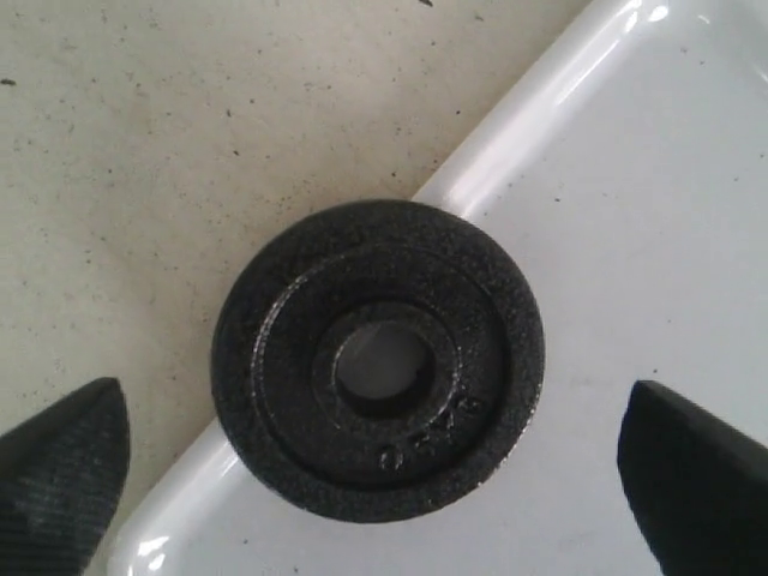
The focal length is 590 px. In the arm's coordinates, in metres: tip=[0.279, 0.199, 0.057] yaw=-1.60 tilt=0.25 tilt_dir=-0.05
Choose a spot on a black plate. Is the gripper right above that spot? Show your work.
Black plate: pixel (378, 361)
Where the gripper would land: (375, 353)
Offset right in the picture ≈ 0.001 m
Offset up in the picture ≈ -0.003 m
Picture right, in the arm's axes = (cos(yaw), sin(yaw)) = (cos(-1.60), sin(-1.60)) = (-0.029, -1.000)
Picture up, in the arm's axes = (-sin(yaw), cos(yaw)) = (1.000, -0.029)
Move = offset right · picture right + offset up · picture up = 0.001 · (-0.029, -1.000) + (-0.003) · (1.000, -0.029) = (-0.003, -0.001) m
Target = tip + move = (0.279, 0.199) + (-0.003, -0.001) = (0.276, 0.198) m
Distance to move = √((-0.003)² + (-0.001)²) = 0.003 m
Lined up (within 0.02 m)? 0.003 < 0.02, so yes
